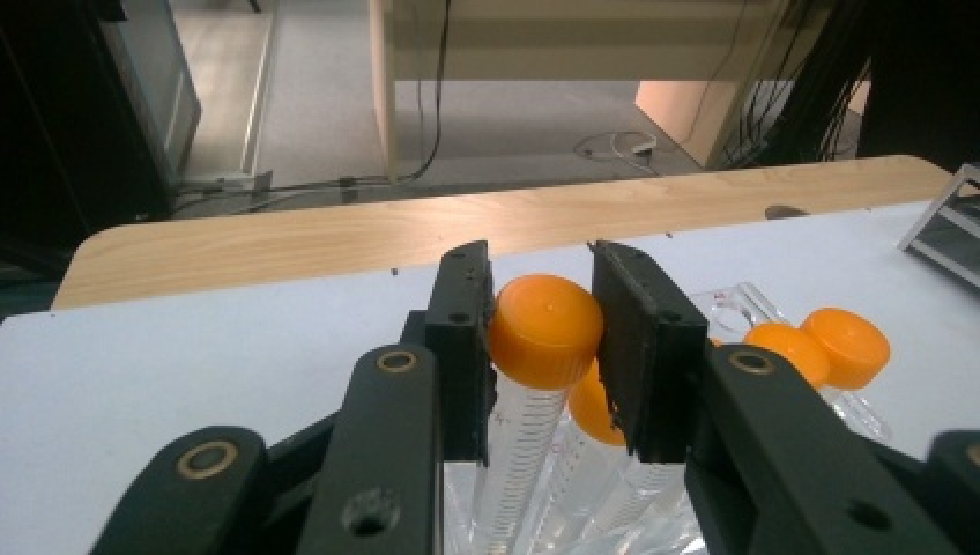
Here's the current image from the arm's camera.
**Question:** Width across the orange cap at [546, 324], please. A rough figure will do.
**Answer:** 0.02 metres

